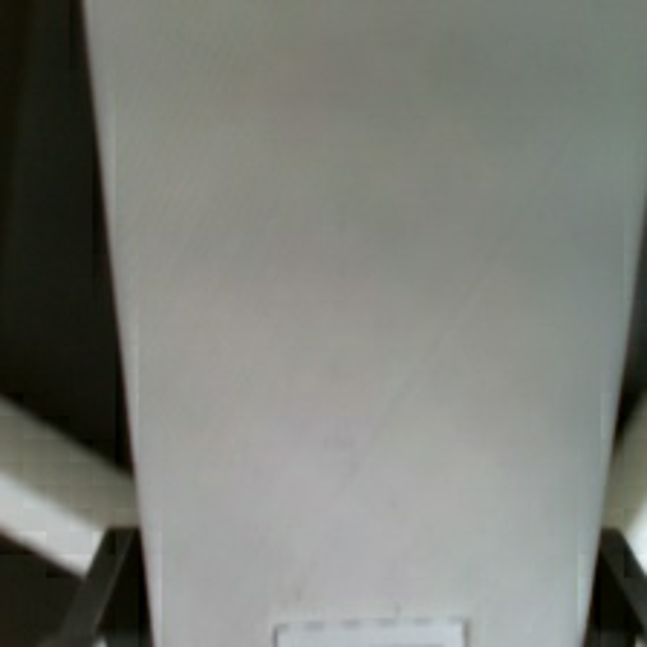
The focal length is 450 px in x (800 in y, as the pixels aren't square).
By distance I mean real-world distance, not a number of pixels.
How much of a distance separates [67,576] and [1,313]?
0.316 ft

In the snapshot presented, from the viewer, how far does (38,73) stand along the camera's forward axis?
193 mm

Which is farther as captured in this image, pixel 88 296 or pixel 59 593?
pixel 59 593

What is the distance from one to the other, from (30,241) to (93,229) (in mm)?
31

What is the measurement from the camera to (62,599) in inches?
10.66

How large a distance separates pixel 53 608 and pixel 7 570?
0.092ft

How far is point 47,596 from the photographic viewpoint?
27.0 centimetres

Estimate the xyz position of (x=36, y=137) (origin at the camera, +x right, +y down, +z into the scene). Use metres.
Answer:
(-0.128, -0.045, 0.200)

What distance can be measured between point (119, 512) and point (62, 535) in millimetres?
34

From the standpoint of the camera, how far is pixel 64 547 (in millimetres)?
259

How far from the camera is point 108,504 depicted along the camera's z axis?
25.3 cm

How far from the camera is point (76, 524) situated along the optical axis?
0.837 feet

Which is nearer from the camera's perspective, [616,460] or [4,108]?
[4,108]

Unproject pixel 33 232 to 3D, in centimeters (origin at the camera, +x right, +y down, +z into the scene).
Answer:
(-13.7, -2.2, 21.2)

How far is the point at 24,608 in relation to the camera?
273 millimetres

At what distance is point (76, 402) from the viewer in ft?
0.775

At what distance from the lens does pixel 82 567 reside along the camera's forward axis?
0.864 ft

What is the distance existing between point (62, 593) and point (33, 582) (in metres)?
0.016

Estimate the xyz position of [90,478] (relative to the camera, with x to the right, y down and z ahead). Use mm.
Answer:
(-128, 49, 248)

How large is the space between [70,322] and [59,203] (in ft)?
0.113
